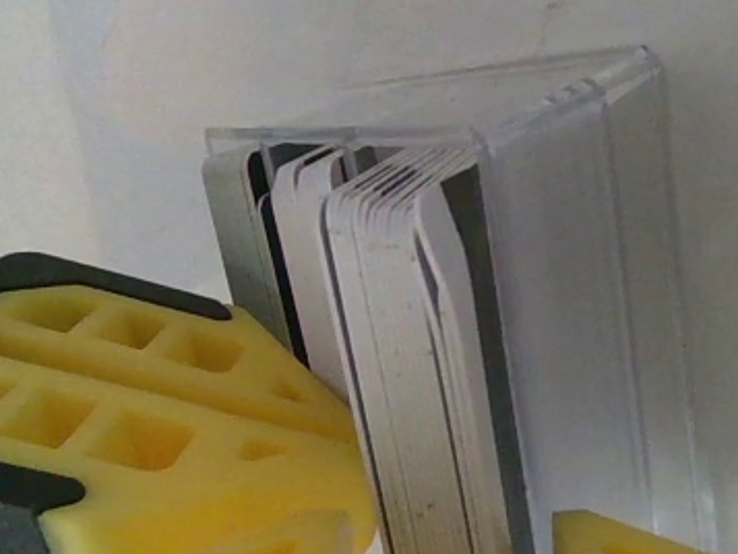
[INFO] the surface at 387,42 camera distance (inches): 7.2
[INFO] the surface at 600,296 camera distance (inches): 4.4
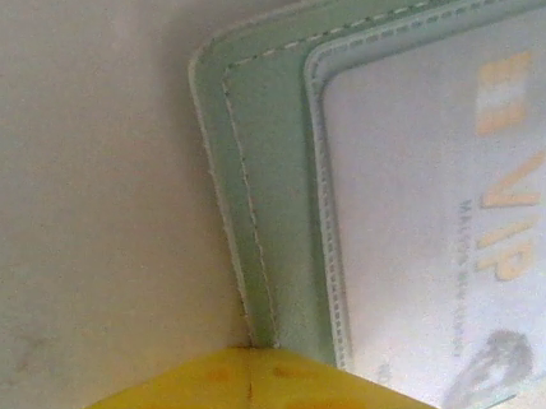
[INFO] the surface at 484,170 camera distance (inches): 3.3
[INFO] the surface at 211,275 camera distance (inches): 2.8
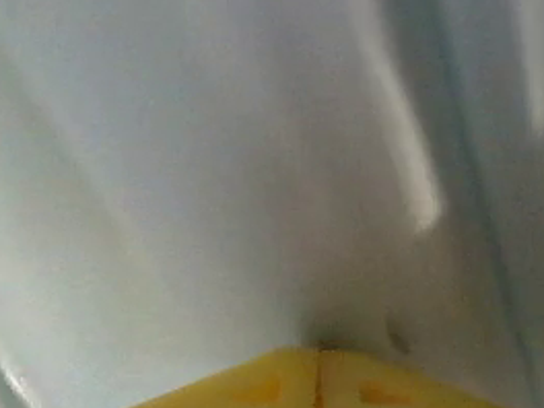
[INFO] the surface at 211,297 camera distance (inches): 3.9
[INFO] the surface at 363,231 camera distance (inches): 3.3
